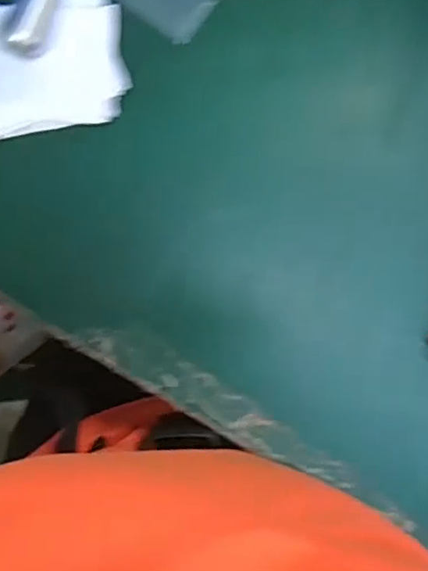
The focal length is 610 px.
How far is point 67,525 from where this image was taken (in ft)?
0.573

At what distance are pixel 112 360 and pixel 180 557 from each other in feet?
0.449

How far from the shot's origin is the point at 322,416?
32.0 centimetres

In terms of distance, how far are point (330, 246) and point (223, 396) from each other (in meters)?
0.095

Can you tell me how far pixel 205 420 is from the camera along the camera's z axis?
0.304 metres

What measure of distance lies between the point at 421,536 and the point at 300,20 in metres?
0.257

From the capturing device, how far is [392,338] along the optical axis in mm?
316

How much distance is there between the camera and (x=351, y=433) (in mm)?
314

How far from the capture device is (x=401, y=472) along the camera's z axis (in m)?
0.306

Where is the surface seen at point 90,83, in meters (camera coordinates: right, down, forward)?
(-0.062, -0.100, 0.298)

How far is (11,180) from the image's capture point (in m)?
0.321

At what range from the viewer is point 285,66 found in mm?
313

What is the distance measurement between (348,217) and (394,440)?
0.113 meters

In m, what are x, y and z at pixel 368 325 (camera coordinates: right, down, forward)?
(0.077, 0.020, 0.320)

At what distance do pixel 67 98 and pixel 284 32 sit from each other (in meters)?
0.112

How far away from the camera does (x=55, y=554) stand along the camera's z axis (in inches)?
6.51

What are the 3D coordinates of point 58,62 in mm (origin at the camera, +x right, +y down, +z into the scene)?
(-78, -110, 297)

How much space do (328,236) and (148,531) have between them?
0.621 ft
